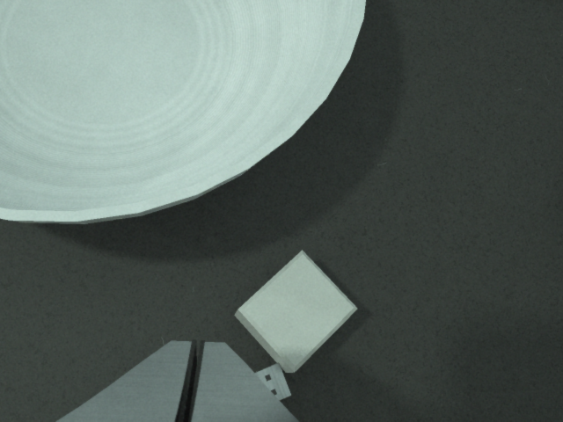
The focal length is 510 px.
What's the z-distance of pixel (264, 137) from the camera?
Answer:
Its depth is about 17.6cm.
If I'm looking through this camera, how far away is the block at (296, 312)?
Answer:
17.6cm from the camera.
Which is further into the scene, pixel (327, 34) or pixel (524, 120)?
Answer:
Probably pixel (524, 120).
what depth is pixel (47, 416) at
Answer:
17.2cm, roughly.
Which has more distance from the camera: pixel (20, 179) or pixel (254, 39)?
Answer:
Pixel (254, 39) lies farther out.
What distance separates pixel (409, 98) from the camera?
Answer:
Pixel (409, 98) sits about 23.4cm away.
How far apart, point to point, are pixel (47, 416) and the block at (296, 312)?
Answer:
I'd say 9.3cm.
